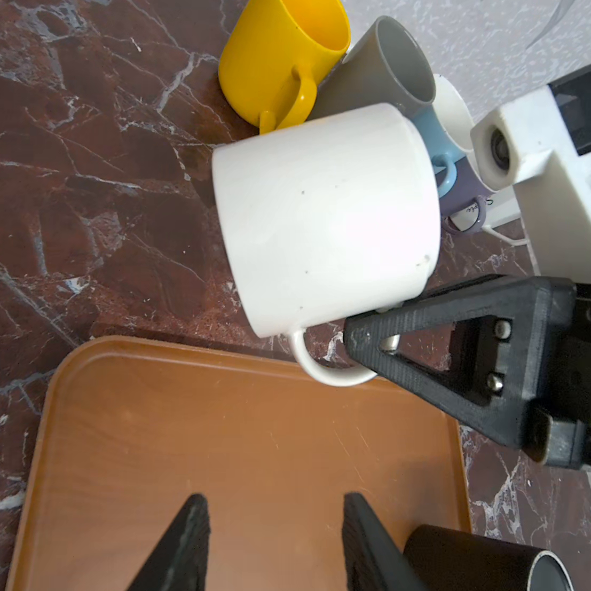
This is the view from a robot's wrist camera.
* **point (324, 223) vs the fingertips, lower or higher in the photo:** higher
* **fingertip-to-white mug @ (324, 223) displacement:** right by 2.0 cm, then up by 5.4 cm, then forward by 7.1 cm
